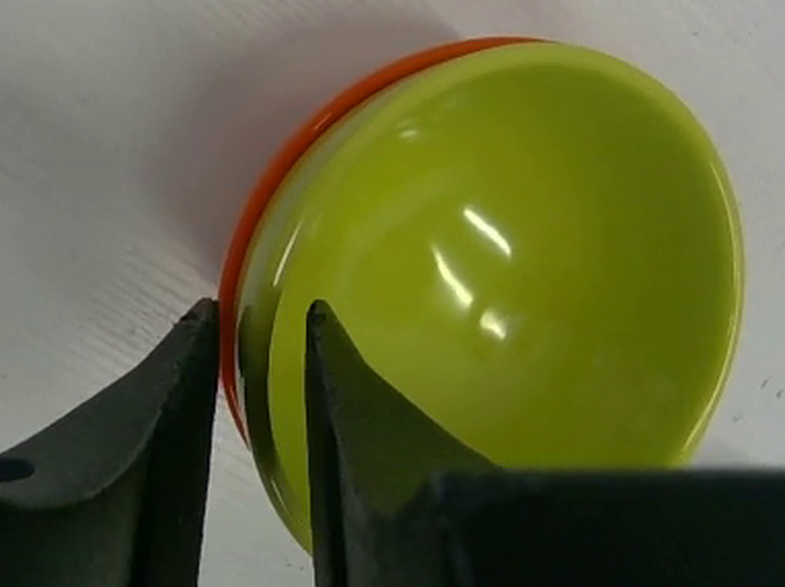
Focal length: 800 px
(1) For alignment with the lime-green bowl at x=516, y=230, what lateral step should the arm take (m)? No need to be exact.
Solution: Right: 0.06 m.
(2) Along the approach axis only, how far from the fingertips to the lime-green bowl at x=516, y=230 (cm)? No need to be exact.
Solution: 4 cm.
